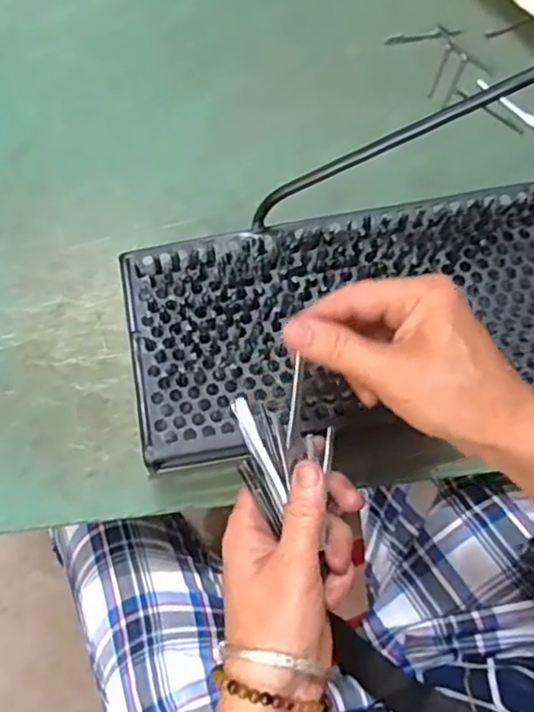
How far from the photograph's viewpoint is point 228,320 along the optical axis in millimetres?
414

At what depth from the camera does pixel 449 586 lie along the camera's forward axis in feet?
1.591

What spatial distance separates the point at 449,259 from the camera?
1.406 feet

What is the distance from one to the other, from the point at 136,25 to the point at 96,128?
114 mm

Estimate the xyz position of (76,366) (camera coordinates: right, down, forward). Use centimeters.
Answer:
(-14.3, 0.8, 47.3)

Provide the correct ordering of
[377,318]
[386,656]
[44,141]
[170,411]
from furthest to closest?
[44,141]
[386,656]
[170,411]
[377,318]

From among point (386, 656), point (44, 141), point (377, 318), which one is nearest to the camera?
point (377, 318)

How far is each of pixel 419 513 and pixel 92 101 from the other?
450 millimetres

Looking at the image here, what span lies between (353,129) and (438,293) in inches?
11.17

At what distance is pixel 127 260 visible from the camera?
427 millimetres

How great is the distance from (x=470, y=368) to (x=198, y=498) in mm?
222

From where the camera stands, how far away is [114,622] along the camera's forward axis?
0.512 metres

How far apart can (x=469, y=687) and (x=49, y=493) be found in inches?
11.58

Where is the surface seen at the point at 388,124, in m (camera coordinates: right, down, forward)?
(0.105, -0.201, 0.557)

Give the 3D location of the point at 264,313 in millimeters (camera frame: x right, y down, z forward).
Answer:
(-2, -28, 416)

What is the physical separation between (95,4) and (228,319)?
0.374 m

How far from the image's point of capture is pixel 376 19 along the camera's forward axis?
57.3cm

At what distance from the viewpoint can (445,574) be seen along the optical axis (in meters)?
0.488

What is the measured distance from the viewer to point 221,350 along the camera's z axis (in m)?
0.409

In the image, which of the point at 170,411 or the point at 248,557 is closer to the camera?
the point at 248,557

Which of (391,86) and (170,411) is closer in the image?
(170,411)

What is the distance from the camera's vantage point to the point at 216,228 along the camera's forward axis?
50.8 cm

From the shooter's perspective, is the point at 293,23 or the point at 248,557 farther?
the point at 293,23
